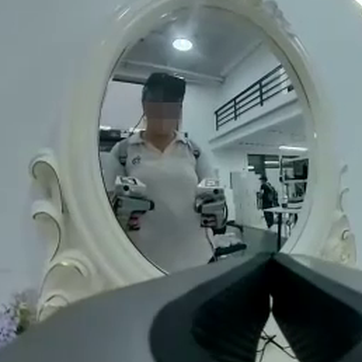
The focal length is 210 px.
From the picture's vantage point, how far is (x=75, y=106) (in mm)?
303

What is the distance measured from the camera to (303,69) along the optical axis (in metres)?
0.406

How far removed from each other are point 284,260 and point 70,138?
0.993 ft

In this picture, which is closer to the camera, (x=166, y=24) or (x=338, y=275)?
(x=338, y=275)

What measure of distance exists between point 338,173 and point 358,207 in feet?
0.461

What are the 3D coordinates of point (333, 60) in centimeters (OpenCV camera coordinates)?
(43.1, -36.4, 45.2)

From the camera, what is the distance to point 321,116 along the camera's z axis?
42.2cm

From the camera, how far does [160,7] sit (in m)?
0.333

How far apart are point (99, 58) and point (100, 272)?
0.307 metres

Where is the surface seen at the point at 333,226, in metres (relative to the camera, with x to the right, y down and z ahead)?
(0.339, 0.121, 0.405)

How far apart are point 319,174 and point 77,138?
495 millimetres

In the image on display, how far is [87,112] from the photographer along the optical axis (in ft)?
1.044

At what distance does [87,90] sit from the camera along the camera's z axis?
0.315 m

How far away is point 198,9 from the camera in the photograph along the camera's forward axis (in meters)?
0.371

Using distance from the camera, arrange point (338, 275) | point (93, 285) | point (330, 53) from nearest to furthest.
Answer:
point (338, 275) → point (93, 285) → point (330, 53)

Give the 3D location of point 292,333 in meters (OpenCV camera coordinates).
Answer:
(0.047, 0.078, 0.085)

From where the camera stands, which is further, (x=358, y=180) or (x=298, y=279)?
(x=358, y=180)

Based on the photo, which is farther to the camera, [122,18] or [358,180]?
[358,180]

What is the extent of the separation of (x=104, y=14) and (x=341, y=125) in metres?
0.600

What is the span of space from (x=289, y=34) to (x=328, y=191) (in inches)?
16.03

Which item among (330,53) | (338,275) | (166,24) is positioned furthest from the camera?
(330,53)

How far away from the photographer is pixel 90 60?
31.0cm

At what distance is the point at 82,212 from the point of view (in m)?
0.299
